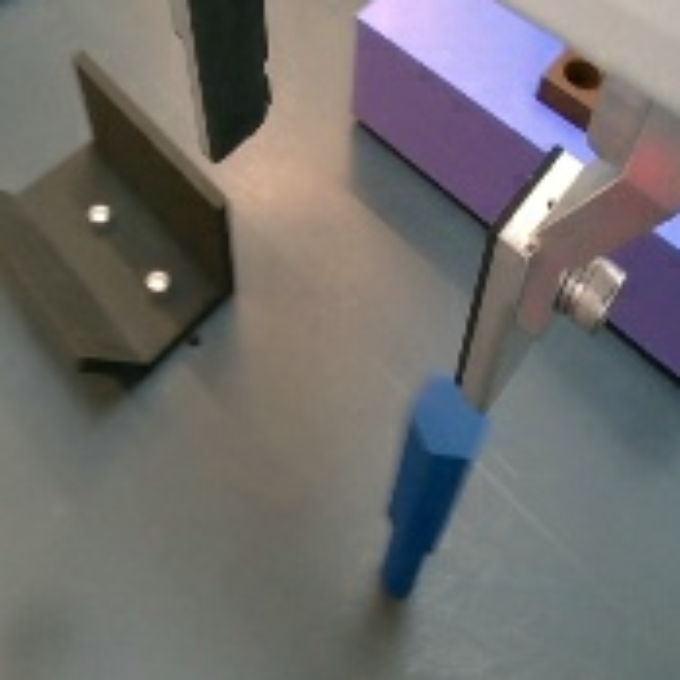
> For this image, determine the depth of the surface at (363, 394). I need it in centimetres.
29.3 cm.
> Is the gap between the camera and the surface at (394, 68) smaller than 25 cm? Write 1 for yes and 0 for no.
0
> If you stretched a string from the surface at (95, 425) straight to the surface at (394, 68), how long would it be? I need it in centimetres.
20.9 cm.
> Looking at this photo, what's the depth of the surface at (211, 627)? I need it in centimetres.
24.0 cm.
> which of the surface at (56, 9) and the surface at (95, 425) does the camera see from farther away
The surface at (56, 9).
